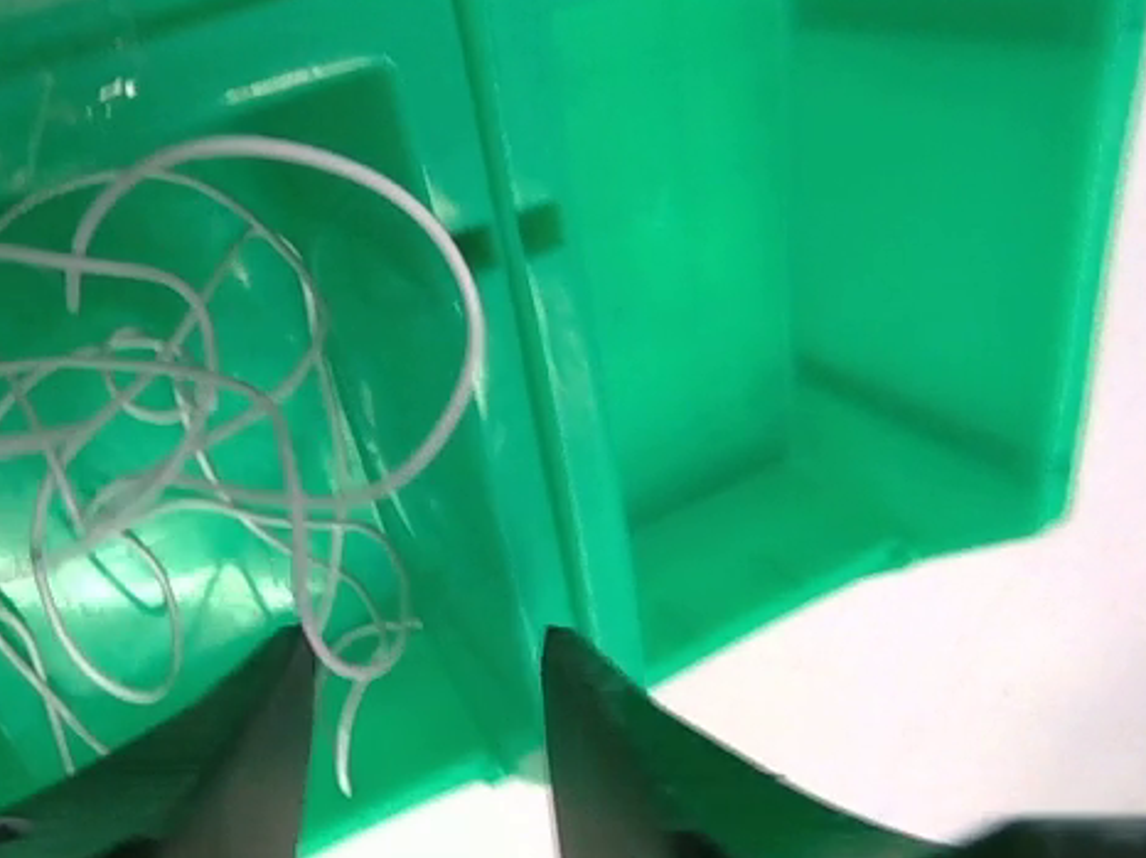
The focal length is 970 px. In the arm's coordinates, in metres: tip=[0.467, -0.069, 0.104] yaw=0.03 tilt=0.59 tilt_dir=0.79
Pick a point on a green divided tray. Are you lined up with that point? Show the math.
Green divided tray: pixel (770, 188)
Where the gripper would land: (278, 467)
Error right in the image ≈ 0.125 m
Error up in the image ≈ 0.050 m
Image right, in the arm's axes = (cos(yaw), sin(yaw)) = (cos(0.03), sin(0.03)) = (1.000, 0.030)
Image up, in the arm's axes = (-sin(yaw), cos(yaw)) = (-0.030, 1.000)
Move = error right × image right + error up × image up = 0.125 × (1.000, 0.030) + 0.050 × (-0.030, 1.000) = (0.123, 0.054) m
Goal = tip + move = (0.467, -0.069) + (0.123, 0.054) = (0.590, -0.015) m
Length of the move = √(0.123² + 0.054²) = 0.134 m
Lined up (within 0.02 m)? 0.134 ≥ 0.02, so no
